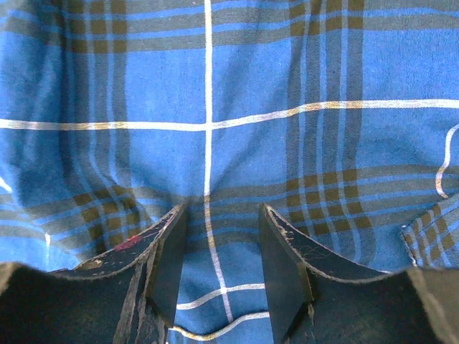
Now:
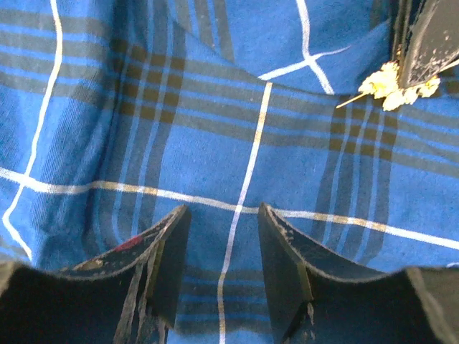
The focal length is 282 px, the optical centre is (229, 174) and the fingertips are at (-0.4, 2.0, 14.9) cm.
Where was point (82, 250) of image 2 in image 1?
[66, 189]
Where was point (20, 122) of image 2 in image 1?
out of view
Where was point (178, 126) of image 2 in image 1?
[133, 52]
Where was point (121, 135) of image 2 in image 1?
[80, 74]
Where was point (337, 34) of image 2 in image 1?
out of view
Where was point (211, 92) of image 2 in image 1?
[155, 8]
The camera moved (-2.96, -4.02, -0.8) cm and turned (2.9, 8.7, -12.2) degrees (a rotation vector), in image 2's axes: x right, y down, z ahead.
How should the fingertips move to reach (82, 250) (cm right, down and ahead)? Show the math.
In image 1: (66, 189)
Lens distortion: small
With the camera's turn undone = (66, 189) rotated by (-2.9, -8.7, 12.2) degrees = (2, 162)
Shift in y = 162 − 250 = -88 px
Pixels from centre = 162 − 174 = -12 px
Depth = (focal length × move down − pixels from centre × move ahead) / shift = (282 × (-4.02) − (-12) × (-0.8)) / (-88) = (-1133.64 − 9.6) / (-88) = -1143.24 / (-88) = 13.0 cm
Right of the camera ≈ -6.9 cm
Down from the camera ≈ 3.6 cm
Offset = (right, down, depth) − fingertips = (-6.9, 3.6, 13.0) − (-0.4, 2.0, 14.9) = (-6.5, 1.6, -1.9) cm
Would the fingertips close on that exact spot? no
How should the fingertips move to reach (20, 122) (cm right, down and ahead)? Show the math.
In image 1: out of view, so can't triangulate
Depth ≈ 12.9 cm
Right of the camera = (x − centre x) × depth / focal length = (20 − 229) × 12.9 / 282 = -9.6 cm
Down from the camera = (y − centre y) × depth / focal length = (122 − 174) × 12.9 / 282 = -2.4 cm
Offset = (right, down, depth) − fingertips = (-9.6, -2.4, 12.9) − (-0.4, 2.0, 14.9) = (-9.2, -4.4, -2.0) cm
Would the fingertips close on that exact spot? no
